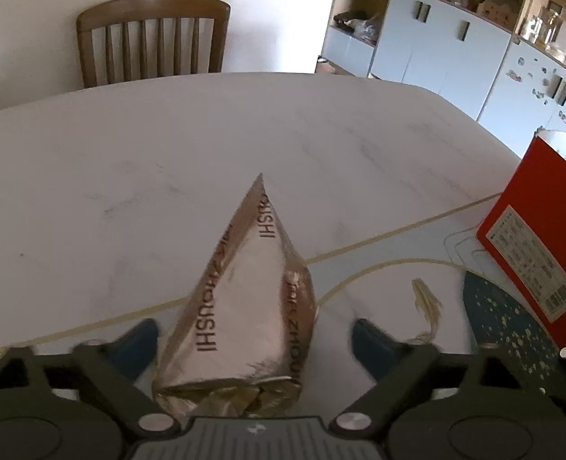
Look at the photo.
The spot at pixel 460,41 and the spot at pixel 72,445: distance? I need it in cm.

Straight line: 241.8 centimeters.

From the camera's point of view, is the spot at pixel 460,41 or the spot at pixel 380,216 farther away?

The spot at pixel 460,41, I'd say.

Work out how far the spot at pixel 138,93 is from the camera's viewpoint. I need it in cm.

Its depth is about 32.1 centimeters.

Estimate the distance from the camera to the spot at pixel 208,0. I need it in cm.

Depth: 80.4 centimeters.

Compute the depth of the spot at pixel 372,17 in camera coordinates. I need it in cm.

Looks like 242.8 centimeters.

Could you check which is nearer to the camera, the spot at pixel 482,209 or the spot at pixel 72,445?

It looks like the spot at pixel 72,445 is nearer.

how far the spot at pixel 482,209 from the spot at pixel 372,17
I need it in cm.

285.9 centimeters or so.

